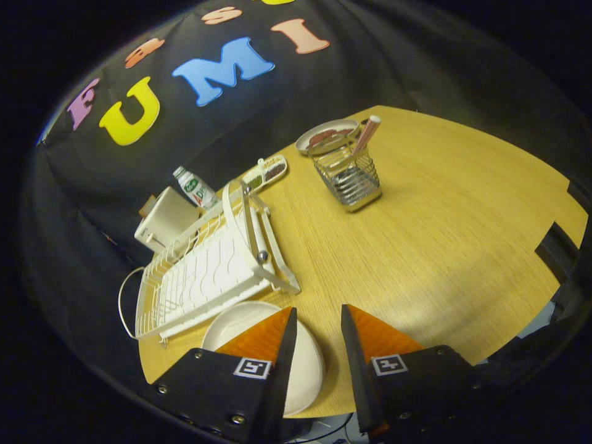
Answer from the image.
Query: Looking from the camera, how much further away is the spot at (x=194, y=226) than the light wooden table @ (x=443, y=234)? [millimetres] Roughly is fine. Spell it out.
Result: Two hundred six millimetres
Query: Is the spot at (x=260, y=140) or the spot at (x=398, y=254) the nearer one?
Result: The spot at (x=398, y=254)
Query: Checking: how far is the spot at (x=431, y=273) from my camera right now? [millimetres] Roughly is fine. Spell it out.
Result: One hundred sixty-eight millimetres
